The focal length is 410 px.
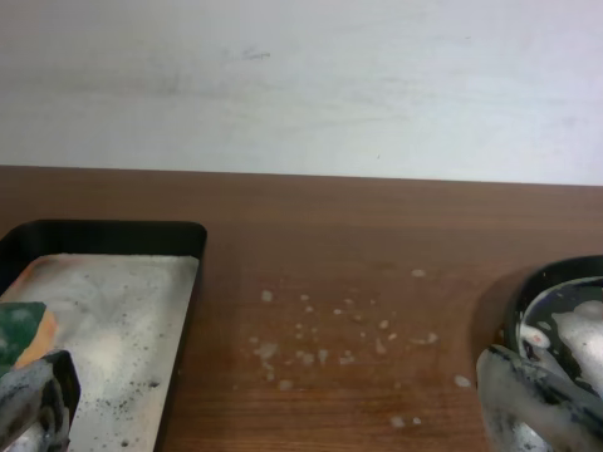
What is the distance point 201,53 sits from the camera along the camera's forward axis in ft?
1.770

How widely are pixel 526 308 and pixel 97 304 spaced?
0.378 m

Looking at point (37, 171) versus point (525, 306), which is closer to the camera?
point (525, 306)

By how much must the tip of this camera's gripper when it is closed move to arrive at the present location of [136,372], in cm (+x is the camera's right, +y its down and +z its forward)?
(-11.2, 7.1, 18.9)

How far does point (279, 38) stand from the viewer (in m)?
0.533

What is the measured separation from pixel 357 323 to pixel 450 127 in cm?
37.5

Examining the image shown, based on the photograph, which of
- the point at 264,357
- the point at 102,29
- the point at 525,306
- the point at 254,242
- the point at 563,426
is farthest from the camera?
the point at 102,29

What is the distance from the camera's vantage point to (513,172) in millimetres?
637

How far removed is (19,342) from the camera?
0.891 feet

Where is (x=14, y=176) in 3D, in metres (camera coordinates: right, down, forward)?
(-0.421, -0.073, 0.572)

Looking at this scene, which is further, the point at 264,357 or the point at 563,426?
the point at 264,357

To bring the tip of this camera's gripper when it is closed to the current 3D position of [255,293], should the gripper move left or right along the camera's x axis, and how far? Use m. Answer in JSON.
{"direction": "left", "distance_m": 0.037}

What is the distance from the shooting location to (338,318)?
1.166 feet

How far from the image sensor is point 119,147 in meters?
0.599

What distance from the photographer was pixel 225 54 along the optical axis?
1.773 ft

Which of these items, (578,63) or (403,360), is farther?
(578,63)

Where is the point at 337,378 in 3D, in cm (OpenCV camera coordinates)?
(2.6, 11.2, 29.9)

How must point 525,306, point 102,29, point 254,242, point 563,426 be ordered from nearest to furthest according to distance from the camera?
point 563,426 < point 525,306 < point 254,242 < point 102,29

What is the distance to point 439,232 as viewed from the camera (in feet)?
1.629

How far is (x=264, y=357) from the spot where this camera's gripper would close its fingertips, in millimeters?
228

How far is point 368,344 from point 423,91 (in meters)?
0.388

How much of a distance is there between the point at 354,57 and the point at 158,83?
10.64 inches

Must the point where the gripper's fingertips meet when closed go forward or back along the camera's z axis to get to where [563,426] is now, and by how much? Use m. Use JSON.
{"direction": "back", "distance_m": 0.024}

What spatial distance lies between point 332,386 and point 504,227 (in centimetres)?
33.8

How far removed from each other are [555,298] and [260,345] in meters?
0.279

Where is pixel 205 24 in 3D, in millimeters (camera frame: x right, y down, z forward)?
(-125, -262, 522)

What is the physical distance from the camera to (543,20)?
532 mm
